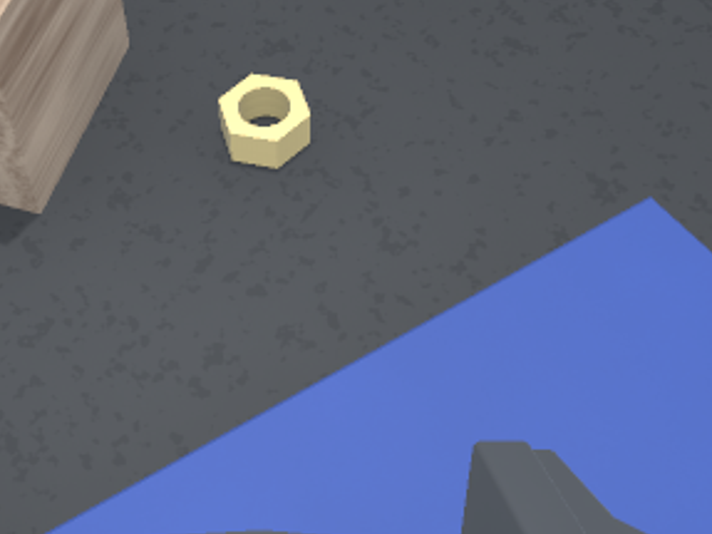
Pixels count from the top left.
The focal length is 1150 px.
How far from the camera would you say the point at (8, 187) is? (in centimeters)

25.7

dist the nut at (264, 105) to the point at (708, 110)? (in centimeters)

10.2

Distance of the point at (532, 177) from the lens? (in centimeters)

27.4

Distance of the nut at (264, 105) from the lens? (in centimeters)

27.9

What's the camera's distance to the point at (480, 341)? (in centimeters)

20.3

